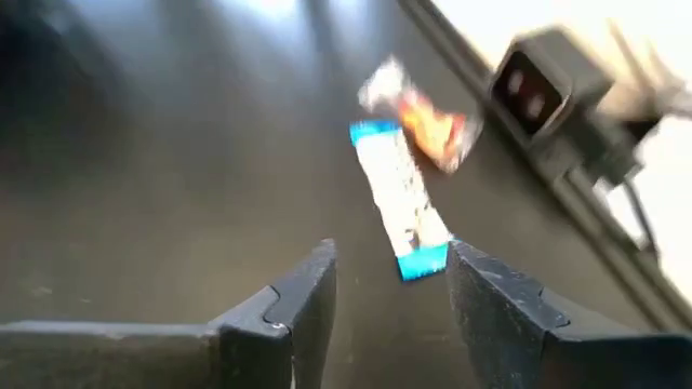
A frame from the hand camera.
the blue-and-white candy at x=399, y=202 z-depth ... 195 mm
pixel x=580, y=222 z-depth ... 189 mm
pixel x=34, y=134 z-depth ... 236 mm
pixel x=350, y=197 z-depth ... 203 mm
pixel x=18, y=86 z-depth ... 256 mm
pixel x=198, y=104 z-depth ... 238 mm
